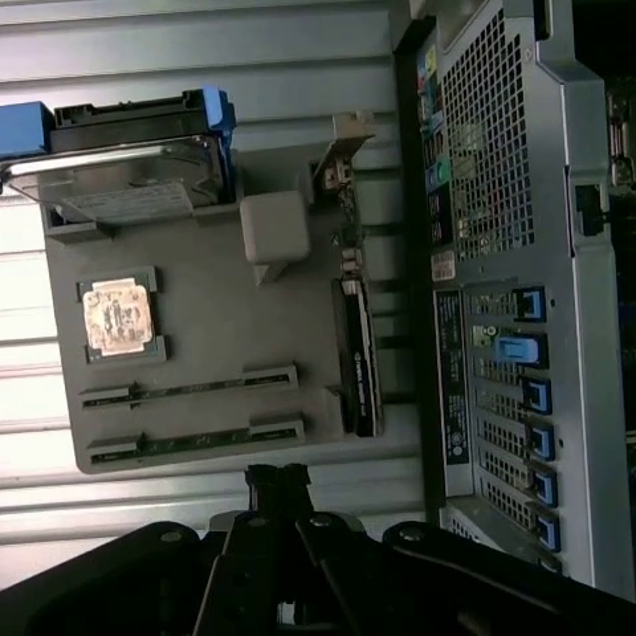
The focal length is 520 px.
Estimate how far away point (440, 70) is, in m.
0.311
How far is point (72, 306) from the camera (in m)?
0.360
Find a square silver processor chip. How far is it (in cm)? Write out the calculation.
Location: (115, 305)
Opposite edges: (112, 280), (123, 352)
Apparent span = √((123 − 112)² + (352 − 280)²) = 73 px
True span ≈ 4.9 cm
Depth = focal length × true span ÷ apparent span = 520 × 4.9 ÷ 73 = 34.9 cm
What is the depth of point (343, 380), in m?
0.324
